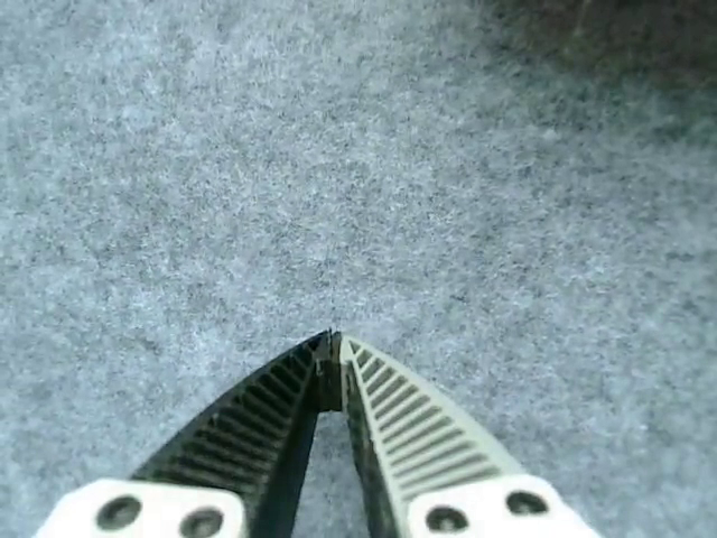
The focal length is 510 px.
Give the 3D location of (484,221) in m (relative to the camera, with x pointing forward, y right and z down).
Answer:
(0.130, 0.034, -0.011)

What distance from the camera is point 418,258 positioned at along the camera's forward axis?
0.430 ft

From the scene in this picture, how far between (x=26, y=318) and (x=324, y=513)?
0.318ft

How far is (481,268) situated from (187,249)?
7.7 centimetres

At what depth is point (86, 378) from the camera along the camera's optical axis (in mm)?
139

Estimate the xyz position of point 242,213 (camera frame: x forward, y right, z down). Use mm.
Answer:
(135, -29, -13)

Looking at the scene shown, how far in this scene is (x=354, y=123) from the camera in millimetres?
132

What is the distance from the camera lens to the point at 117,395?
138 mm

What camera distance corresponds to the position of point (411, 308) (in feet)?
0.431

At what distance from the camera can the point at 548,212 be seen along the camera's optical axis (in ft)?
0.420

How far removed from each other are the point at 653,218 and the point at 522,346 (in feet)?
0.147

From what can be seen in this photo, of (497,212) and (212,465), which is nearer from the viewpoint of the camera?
(212,465)

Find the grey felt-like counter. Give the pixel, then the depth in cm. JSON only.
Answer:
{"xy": [224, 169], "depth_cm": 13.5}

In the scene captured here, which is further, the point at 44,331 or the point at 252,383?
the point at 44,331

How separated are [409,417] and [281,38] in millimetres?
100

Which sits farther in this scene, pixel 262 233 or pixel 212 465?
pixel 262 233

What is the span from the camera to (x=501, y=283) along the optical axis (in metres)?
0.129

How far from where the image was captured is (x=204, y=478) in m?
0.082
